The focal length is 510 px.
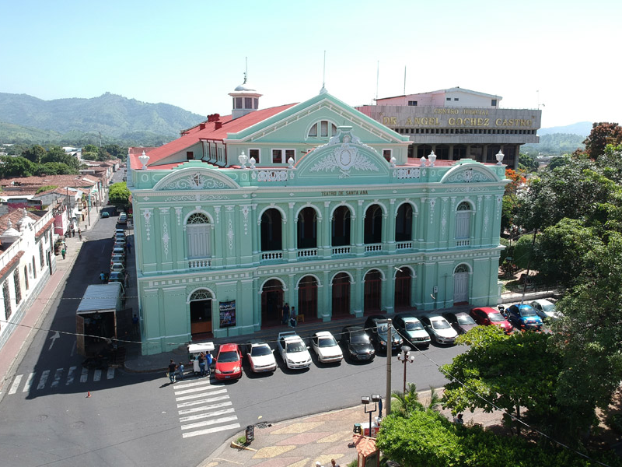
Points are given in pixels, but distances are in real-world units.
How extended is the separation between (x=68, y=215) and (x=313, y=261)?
4771 centimetres

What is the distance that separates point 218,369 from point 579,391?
1723cm

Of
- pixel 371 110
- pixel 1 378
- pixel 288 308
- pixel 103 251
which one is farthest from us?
pixel 371 110

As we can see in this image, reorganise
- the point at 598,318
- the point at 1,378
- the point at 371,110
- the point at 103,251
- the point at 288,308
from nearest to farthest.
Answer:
the point at 598,318, the point at 1,378, the point at 288,308, the point at 103,251, the point at 371,110

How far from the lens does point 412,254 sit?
34.9 meters

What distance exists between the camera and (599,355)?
53.9 ft

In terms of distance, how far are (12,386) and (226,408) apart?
11.6 meters

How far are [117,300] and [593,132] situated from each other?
75.8 meters

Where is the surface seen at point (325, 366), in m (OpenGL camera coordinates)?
(0.82, -7.51, -28.49)

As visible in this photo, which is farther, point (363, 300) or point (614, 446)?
point (363, 300)

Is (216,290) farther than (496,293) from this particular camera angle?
No

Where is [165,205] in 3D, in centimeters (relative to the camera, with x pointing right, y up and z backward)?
(-824, 161, -2886)

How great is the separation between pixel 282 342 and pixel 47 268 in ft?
95.8

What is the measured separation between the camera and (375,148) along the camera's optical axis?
37.1m

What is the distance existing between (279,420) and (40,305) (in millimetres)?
26181

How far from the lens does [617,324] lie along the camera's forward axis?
1696 cm

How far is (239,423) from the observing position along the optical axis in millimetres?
22871

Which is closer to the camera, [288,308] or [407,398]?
[407,398]

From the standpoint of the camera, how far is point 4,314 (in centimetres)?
3265

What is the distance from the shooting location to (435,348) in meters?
30.7

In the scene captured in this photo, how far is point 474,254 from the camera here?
36.4 m

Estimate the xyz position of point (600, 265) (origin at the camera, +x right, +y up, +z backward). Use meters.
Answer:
(10.76, -1.17, -18.47)

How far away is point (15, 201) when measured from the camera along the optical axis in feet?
239
